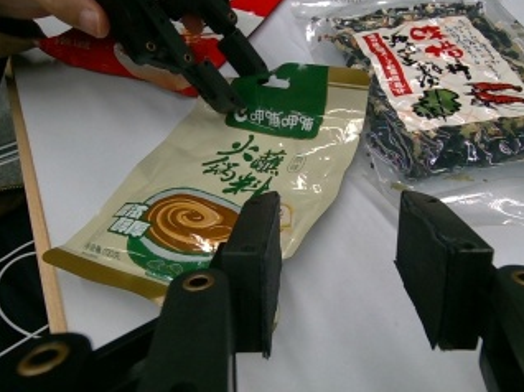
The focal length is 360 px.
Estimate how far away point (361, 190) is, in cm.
22.0
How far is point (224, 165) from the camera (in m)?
0.222
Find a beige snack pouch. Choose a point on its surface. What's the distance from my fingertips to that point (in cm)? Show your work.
Where the fingertips would meet: at (337, 215), depth ≈ 11.2 cm
Beige snack pouch: at (279, 149), depth ≈ 22.8 cm
Ahead = object depth − fingertip depth = 22.8 − 11.2 = 11.6 cm
Right of the fingertips ≈ -2.8 cm
Down from the fingertips ≈ -3.5 cm
Total distance = √(ahead² + right² + down²) = √(11.6² + (-2.8)² + (-3.5)²) = 12.4 cm
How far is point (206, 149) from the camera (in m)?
0.234
